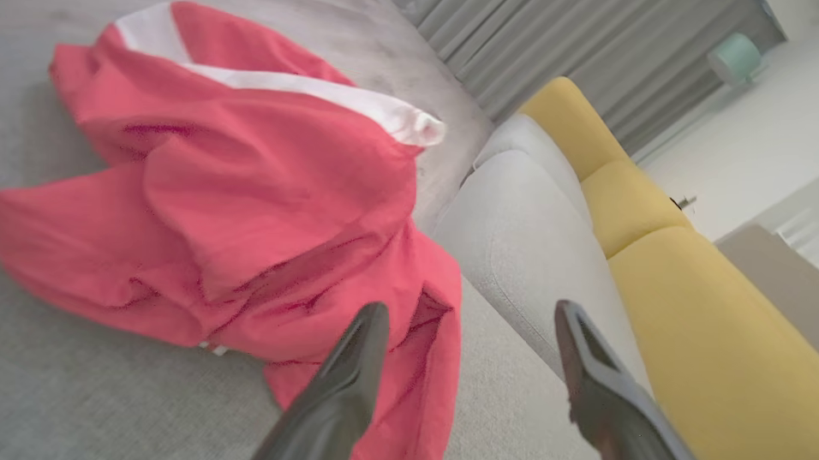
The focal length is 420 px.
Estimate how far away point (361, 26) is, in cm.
208.3
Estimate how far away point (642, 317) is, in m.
1.25
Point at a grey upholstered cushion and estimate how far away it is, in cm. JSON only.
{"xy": [518, 241], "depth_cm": 77.2}
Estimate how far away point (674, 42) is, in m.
3.06
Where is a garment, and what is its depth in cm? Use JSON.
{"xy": [225, 242], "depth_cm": 14.3}
